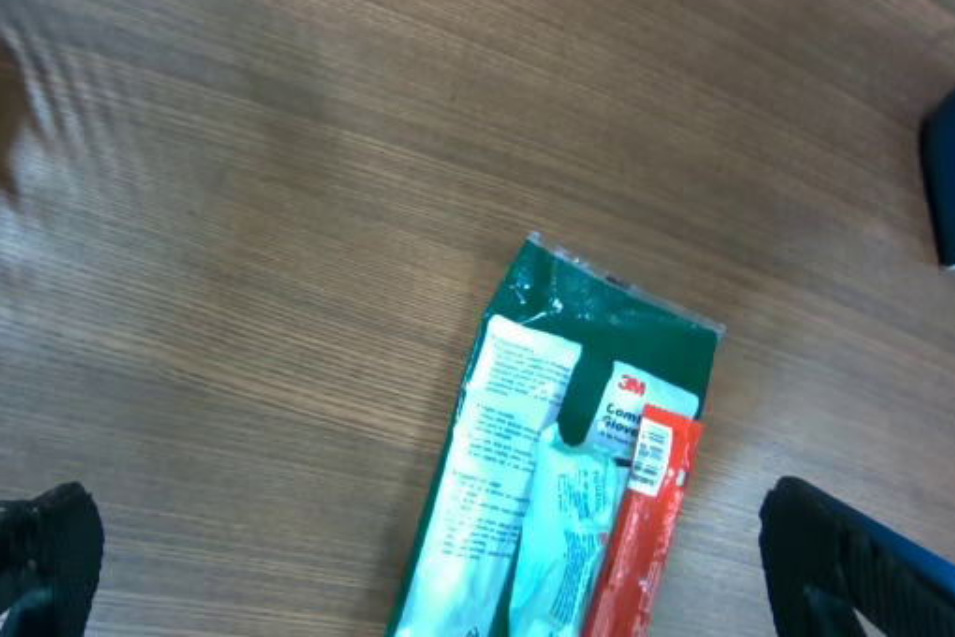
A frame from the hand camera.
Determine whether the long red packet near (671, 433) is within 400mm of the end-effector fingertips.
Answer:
yes
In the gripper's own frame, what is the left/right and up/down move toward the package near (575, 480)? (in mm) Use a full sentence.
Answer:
The alignment correction needed for the package near (575, 480) in the tool frame is 61mm right and 128mm down.
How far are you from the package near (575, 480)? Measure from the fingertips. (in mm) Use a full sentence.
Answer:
The distance from the fingertips to the package near (575, 480) is 206mm.
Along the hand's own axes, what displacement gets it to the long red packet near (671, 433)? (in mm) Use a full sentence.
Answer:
In the gripper's frame, the offset from the fingertips to the long red packet near (671, 433) is 120mm right, 133mm down and 188mm forward.
